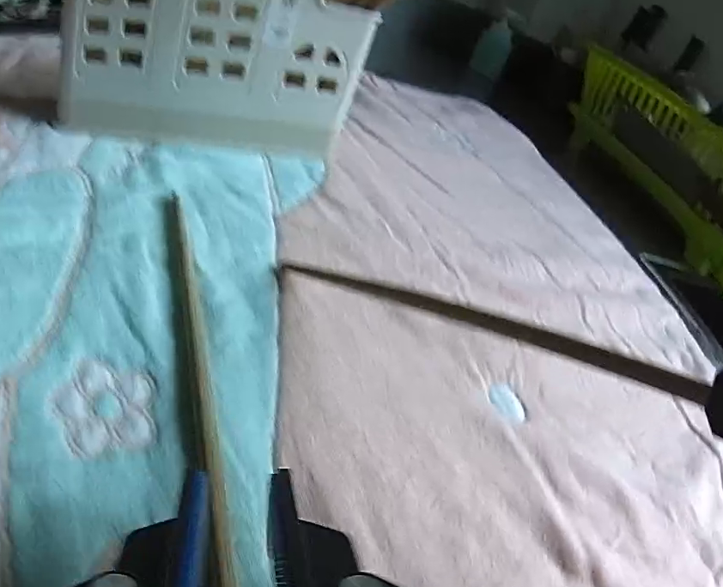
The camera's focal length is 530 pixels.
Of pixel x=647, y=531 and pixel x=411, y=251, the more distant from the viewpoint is pixel x=411, y=251.
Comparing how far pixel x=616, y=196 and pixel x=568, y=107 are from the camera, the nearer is pixel x=616, y=196.
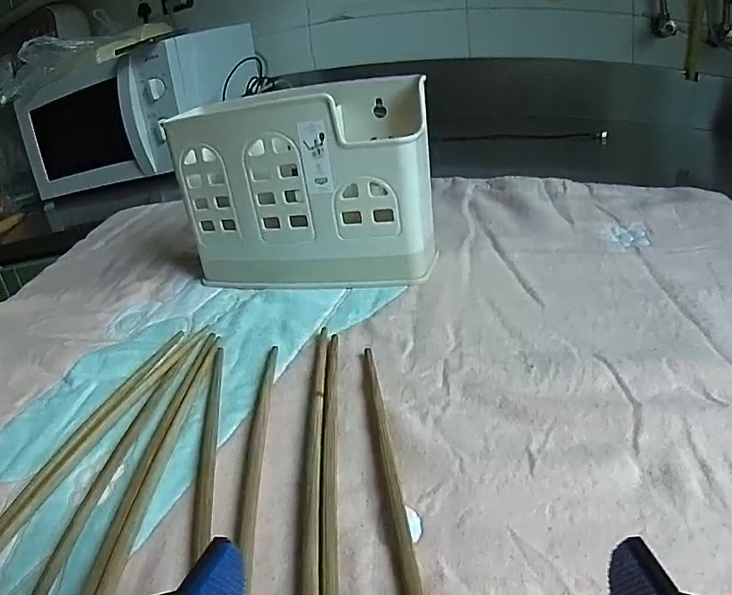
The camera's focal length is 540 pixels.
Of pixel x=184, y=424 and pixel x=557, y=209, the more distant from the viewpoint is pixel x=557, y=209.
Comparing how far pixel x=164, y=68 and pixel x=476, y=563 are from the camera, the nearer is pixel x=476, y=563.
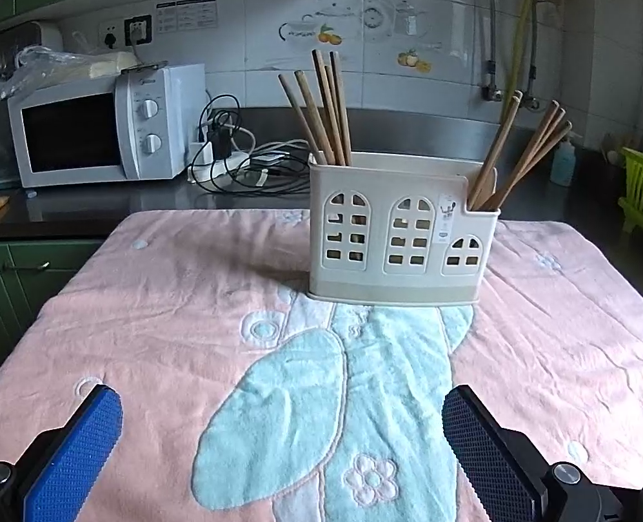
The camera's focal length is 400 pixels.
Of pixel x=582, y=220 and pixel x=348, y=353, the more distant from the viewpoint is pixel x=582, y=220.
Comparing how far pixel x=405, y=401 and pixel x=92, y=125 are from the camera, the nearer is pixel x=405, y=401.
